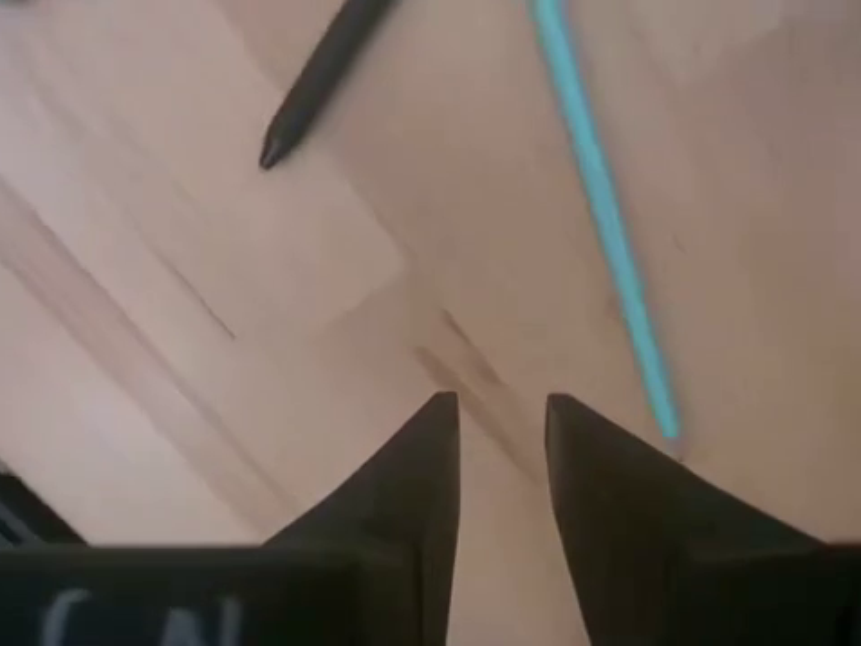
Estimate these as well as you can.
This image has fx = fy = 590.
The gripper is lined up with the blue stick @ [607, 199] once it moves 3.4 centimeters right and 2.8 centimeters up.
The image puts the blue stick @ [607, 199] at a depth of 17.4 centimeters.
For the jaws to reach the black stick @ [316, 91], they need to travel 5.1 centimeters left, 5.8 centimeters up and 8.3 centimeters forward.
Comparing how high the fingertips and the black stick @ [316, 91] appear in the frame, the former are lower.
